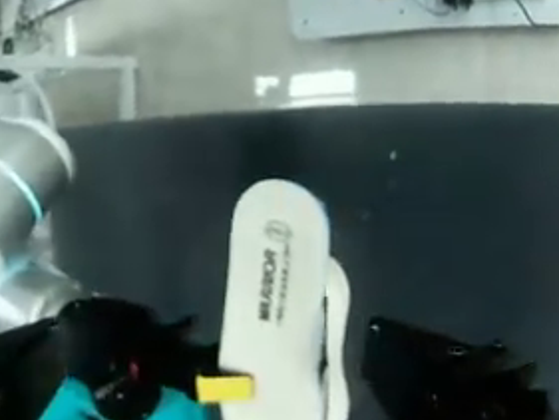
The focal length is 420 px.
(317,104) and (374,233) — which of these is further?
(317,104)

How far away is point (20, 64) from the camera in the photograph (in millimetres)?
1169

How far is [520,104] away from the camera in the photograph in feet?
0.986

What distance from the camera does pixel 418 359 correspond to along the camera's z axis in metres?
0.079

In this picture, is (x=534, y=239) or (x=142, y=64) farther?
(x=142, y=64)

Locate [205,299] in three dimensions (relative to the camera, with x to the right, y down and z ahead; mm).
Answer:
(-95, 119, 543)

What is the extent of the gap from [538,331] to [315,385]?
0.717 feet

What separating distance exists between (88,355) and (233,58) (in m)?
1.189

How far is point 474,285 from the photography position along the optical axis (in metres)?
0.350

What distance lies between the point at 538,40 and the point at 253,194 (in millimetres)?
936

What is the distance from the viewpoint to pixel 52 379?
0.296 feet

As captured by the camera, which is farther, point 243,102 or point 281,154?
point 243,102

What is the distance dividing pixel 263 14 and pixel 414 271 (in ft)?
3.547

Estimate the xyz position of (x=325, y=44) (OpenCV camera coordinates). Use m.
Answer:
(0.141, -0.464, 1.133)

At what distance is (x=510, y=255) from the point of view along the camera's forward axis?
0.327 m

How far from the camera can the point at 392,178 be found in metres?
0.376

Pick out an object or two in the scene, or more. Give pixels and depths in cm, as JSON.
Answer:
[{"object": "insole", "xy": [273, 279], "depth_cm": 26.6}]

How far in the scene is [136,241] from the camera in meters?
0.604
